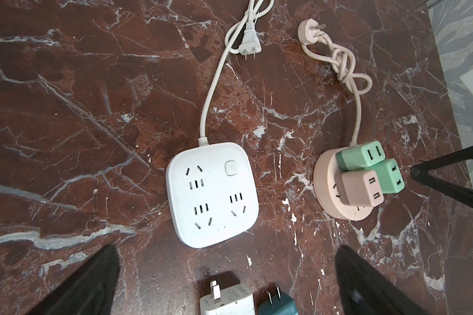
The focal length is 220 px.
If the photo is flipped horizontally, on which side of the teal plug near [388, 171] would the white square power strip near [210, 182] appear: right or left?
right
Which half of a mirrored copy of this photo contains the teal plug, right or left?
left
